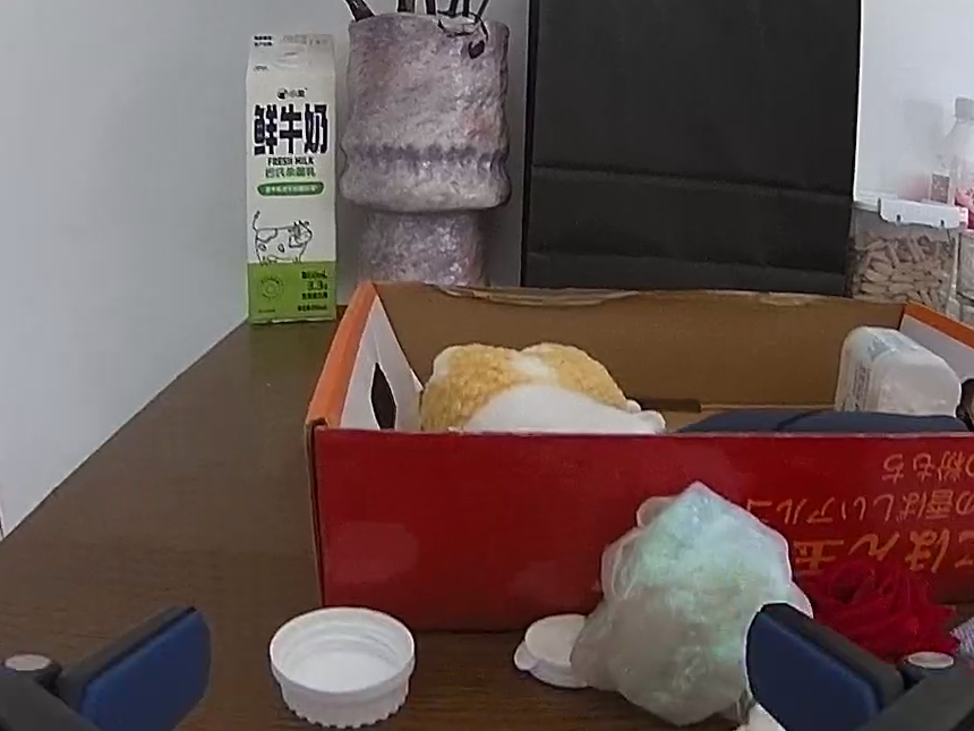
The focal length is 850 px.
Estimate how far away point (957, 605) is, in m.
0.276
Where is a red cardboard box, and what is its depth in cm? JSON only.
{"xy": [452, 532], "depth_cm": 25.2}
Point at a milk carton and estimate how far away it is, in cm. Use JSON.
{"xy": [289, 235], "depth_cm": 64.7}
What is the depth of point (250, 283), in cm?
65.4
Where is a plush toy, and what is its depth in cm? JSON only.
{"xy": [484, 388], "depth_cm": 34.3}
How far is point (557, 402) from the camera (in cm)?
33.0
